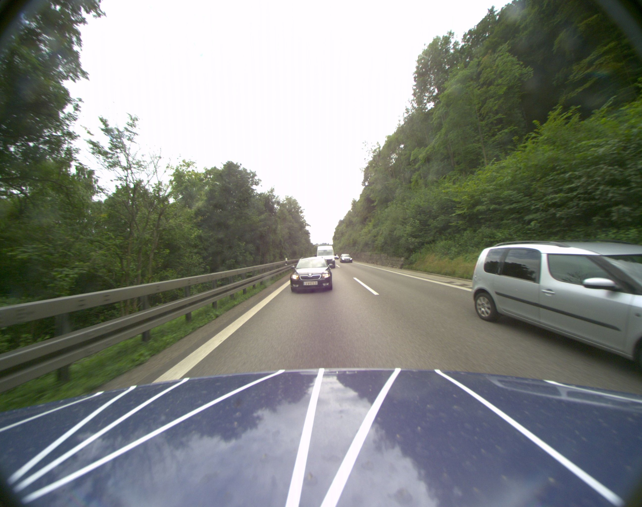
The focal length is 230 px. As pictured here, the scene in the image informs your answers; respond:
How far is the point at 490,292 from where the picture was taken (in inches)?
179

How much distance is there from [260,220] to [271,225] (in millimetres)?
4291

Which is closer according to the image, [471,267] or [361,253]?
[471,267]

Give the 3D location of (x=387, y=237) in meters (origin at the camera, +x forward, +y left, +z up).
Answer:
(23.91, -6.95, 2.00)

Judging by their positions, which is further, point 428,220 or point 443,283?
point 428,220

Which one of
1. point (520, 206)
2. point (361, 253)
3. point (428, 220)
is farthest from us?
point (361, 253)

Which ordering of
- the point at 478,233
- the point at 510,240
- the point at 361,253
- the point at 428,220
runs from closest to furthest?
1. the point at 510,240
2. the point at 478,233
3. the point at 428,220
4. the point at 361,253

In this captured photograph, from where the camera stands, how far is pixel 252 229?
28.5 meters

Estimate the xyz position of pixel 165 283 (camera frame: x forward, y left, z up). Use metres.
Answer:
(12.37, 8.62, -1.51)

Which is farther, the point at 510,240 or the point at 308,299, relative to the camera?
the point at 510,240

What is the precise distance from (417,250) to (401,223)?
176 inches

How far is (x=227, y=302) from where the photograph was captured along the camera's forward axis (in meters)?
7.71

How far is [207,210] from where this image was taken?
18.3 meters

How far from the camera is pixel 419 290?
365 inches

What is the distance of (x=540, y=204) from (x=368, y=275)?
31.0ft

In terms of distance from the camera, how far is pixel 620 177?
8.29 meters

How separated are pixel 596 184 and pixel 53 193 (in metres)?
22.5

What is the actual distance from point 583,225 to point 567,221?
4.09 feet

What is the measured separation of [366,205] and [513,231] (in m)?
54.9

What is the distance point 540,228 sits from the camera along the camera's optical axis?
10978 mm

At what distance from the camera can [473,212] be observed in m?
15.0

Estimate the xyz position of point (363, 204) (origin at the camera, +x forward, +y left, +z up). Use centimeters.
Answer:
(6671, -1218, 1521)

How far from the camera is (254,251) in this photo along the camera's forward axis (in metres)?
30.1
